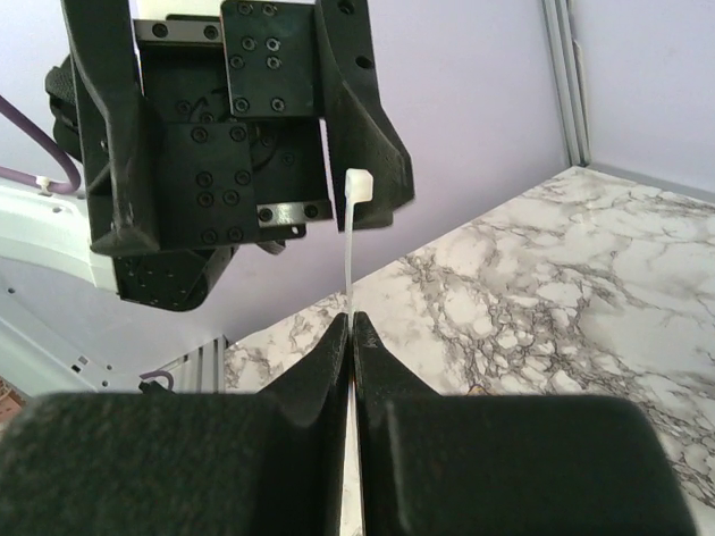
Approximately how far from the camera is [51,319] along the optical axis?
694 mm

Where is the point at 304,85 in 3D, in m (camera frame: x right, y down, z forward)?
(-0.023, -0.078, 0.191)

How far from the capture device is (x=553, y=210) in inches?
28.06

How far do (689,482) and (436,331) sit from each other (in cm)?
30.5

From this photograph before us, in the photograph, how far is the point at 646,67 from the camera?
62.3 centimetres

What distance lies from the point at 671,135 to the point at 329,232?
1.749ft

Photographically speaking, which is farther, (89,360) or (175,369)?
(175,369)

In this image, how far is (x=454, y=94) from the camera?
28.66 inches

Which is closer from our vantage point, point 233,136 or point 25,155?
point 233,136

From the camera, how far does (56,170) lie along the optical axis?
0.589m

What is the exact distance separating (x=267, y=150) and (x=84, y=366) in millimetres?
355

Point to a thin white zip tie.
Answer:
(347, 251)

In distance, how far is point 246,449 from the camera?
0.103 feet

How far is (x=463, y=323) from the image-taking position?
0.577m

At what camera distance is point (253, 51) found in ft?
0.604

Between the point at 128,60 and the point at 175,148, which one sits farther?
the point at 175,148

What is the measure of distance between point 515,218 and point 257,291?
45.5 cm

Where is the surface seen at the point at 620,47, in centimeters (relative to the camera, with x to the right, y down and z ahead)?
(38.7, -32.5, 64.9)
